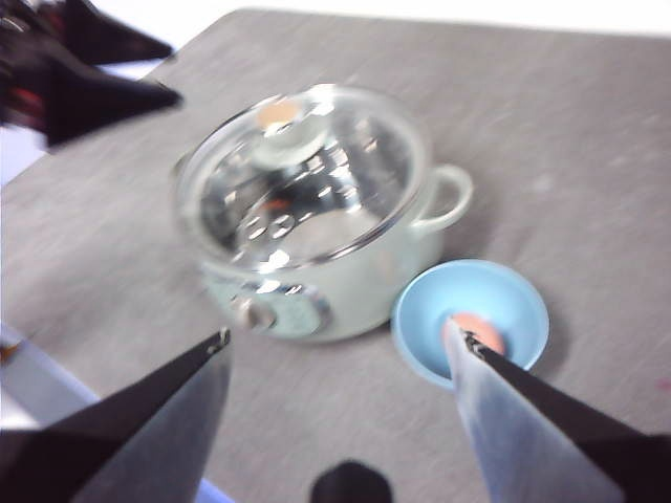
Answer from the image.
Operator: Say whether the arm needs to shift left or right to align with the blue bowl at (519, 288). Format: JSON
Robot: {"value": "right"}
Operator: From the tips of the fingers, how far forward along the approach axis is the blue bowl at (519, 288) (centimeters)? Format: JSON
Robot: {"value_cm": 24.5}
